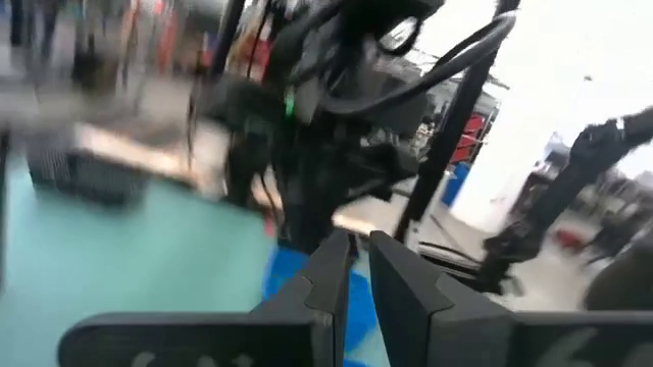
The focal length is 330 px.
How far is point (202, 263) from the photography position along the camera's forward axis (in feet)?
1.595

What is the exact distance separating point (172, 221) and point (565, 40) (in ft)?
14.019

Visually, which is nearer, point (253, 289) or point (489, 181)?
point (253, 289)

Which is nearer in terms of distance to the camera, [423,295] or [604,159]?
[423,295]

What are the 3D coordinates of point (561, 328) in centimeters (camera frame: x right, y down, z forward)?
(2.5, 1.5, 3.5)

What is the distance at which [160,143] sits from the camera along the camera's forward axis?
2.992 metres

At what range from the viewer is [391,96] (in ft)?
0.644

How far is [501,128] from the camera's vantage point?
12.206 ft

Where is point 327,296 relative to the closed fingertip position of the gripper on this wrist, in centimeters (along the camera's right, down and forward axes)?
(-1.1, 0.2, -4.7)

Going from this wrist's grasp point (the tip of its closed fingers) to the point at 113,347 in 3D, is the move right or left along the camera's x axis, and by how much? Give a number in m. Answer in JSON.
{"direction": "left", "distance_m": 0.033}

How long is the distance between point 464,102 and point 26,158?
777 millimetres

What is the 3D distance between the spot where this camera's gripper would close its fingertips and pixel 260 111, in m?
0.126

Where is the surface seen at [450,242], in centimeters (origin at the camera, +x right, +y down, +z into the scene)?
(125.5, 57.6, 342.2)

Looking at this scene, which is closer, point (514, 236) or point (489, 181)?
point (514, 236)

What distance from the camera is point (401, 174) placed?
0.263m

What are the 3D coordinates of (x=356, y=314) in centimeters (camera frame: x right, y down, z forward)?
(3.7, 17.5, 45.1)

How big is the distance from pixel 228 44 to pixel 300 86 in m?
0.879

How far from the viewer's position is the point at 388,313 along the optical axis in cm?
8.1

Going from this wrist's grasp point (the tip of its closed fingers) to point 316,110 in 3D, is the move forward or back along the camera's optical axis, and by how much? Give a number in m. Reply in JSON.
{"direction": "forward", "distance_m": 0.116}

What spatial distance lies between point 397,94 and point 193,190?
596 mm

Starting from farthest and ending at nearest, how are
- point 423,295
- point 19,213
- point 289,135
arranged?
point 19,213 → point 289,135 → point 423,295

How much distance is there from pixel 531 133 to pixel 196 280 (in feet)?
13.347

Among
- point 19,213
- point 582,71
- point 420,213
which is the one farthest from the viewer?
point 582,71

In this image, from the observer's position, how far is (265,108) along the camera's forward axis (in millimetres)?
205

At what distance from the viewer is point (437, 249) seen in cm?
83.6

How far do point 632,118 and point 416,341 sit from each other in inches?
27.85

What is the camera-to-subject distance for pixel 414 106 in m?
0.213
